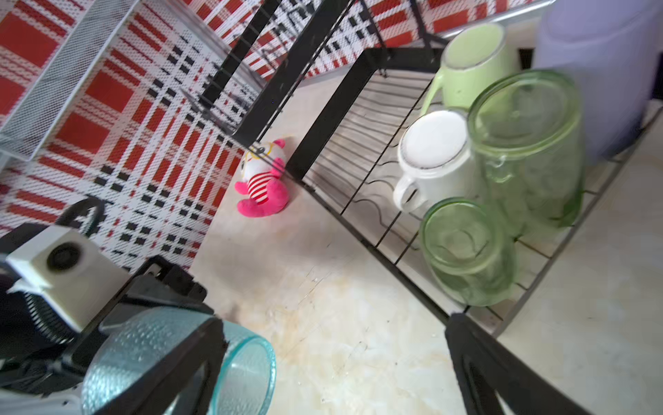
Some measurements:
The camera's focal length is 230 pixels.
If the image were mistakenly rotated a full 360 degrees, which side of centre would the pale green mug seen at (480, 59) land on, left or right?
=> Right.
If you moved straight from the lens to each object at the same pace, which trip, to the lilac tumbler or the white mug seen at (436, 160), would be slower?
=> The white mug.
In a photo editor, should I drag the lilac tumbler right or left to bring it horizontally closer to the pale green mug seen at (480, 59)?
=> Left.
Suppose the robot spins its wrist half a turn around the camera's viewing axis. Would the lilac tumbler then appear right or left of the white mug seen at (436, 160)?
=> Left.
Taking the top-left corner as the origin, which would have the maximum y pixel coordinate, the white mug seen at (436, 160) or the lilac tumbler?
=> The white mug.
Judging sizes from this photo as if everything were the same distance away, would you underestimate or overestimate the size of the white mug seen at (436, 160) relative to the lilac tumbler?
=> Underestimate.
